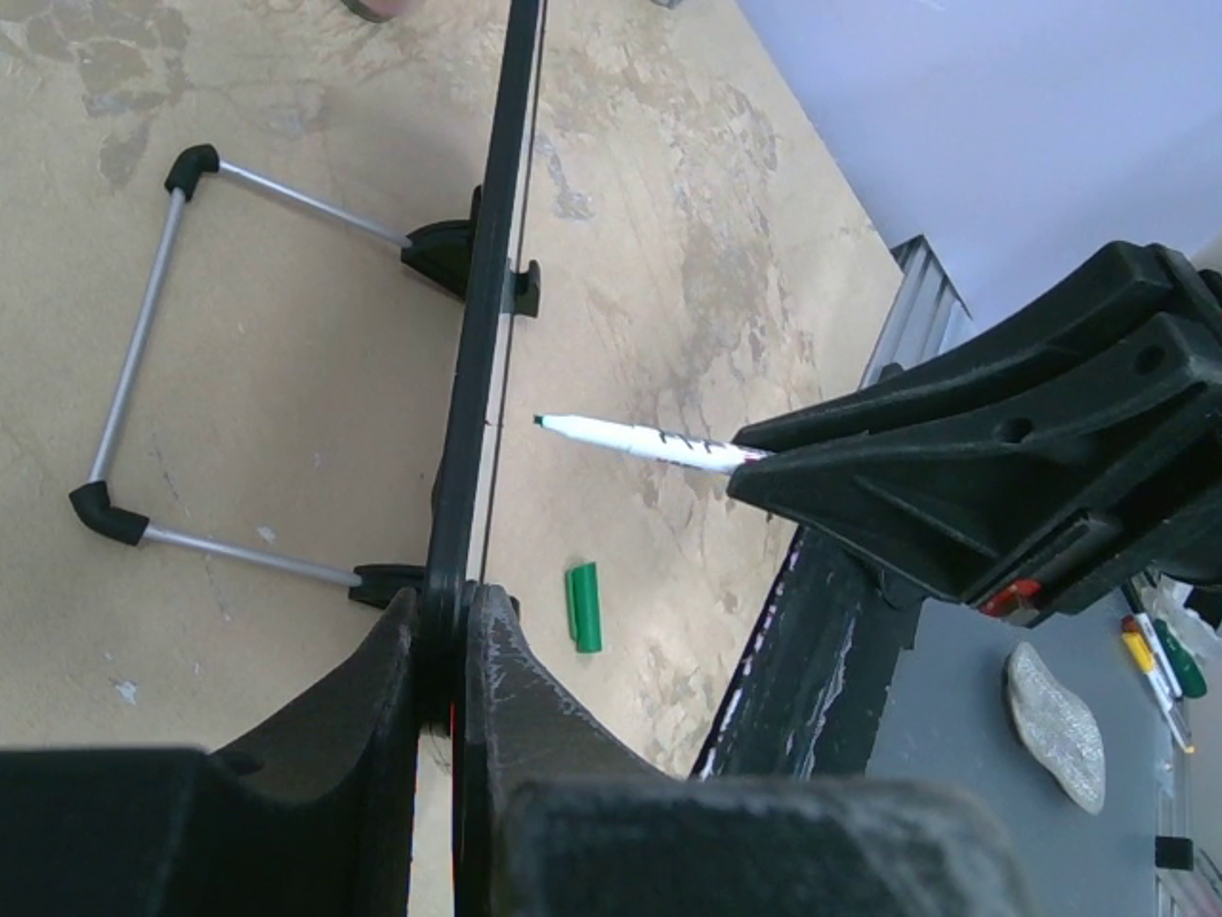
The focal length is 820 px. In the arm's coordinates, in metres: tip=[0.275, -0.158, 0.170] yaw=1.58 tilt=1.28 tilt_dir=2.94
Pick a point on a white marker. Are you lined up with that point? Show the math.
White marker: at (640, 440)
Going straight down, the gripper lands at: (188, 687)
Offset right in the image ~ 0.098 m
Offset up in the image ~ 0.073 m
Image right, in the arm's axes = (cos(yaw), sin(yaw)) = (cos(1.58), sin(1.58)) = (-0.009, 1.000)
Image up, in the arm's axes = (-sin(yaw), cos(yaw)) = (-1.000, -0.009)
Move = offset right * image right + offset up * image up = 0.098 * (-0.009, 1.000) + 0.073 * (-1.000, -0.009) = (-0.074, 0.097) m
Goal = tip + move = (0.275, -0.158) + (-0.074, 0.097) = (0.201, -0.061) m
Distance to move = sqrt((-0.074)**2 + 0.097**2) = 0.122 m
Lined up (within 0.02 m)? 0.122 >= 0.02, so no
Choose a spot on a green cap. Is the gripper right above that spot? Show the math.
Green cap: at (585, 574)
Going straight down, the gripper lands at: (188, 687)
Offset right in the image ~ 0.175 m
Offset up in the image ~ 0.064 m
Image right, in the arm's axes = (cos(yaw), sin(yaw)) = (cos(1.58), sin(1.58)) = (-0.009, 1.000)
Image up, in the arm's axes = (-sin(yaw), cos(yaw)) = (-1.000, -0.009)
Move = offset right * image right + offset up * image up = 0.175 * (-0.009, 1.000) + 0.064 * (-1.000, -0.009) = (-0.066, 0.174) m
Goal = tip + move = (0.275, -0.158) + (-0.066, 0.174) = (0.209, 0.016) m
Distance to move = sqrt((-0.066)**2 + 0.174**2) = 0.186 m
Lined up (within 0.02 m)? 0.186 >= 0.02, so no
